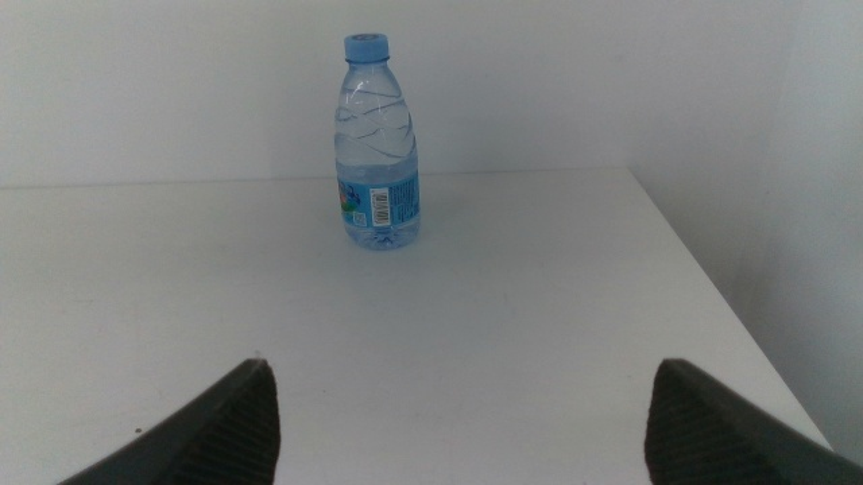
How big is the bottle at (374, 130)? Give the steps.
Physical size ≈ 16.6 cm
Endpoints: (368, 33), (382, 248)
Apparent size = √((382 − 368)² + (248 − 33)²) = 215 px
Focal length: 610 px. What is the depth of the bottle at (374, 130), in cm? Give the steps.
Distance from the camera = focal length × physical size / apparent size = 610 × 16.6 / 215 = 47.1 cm
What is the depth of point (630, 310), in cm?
42.3
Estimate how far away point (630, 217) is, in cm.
54.7
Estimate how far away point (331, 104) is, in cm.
60.0
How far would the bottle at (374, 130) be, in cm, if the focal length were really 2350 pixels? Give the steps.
Distance from the camera = focal length × physical size / apparent size = 2350 × 16.6 / 215 = 181.4 cm
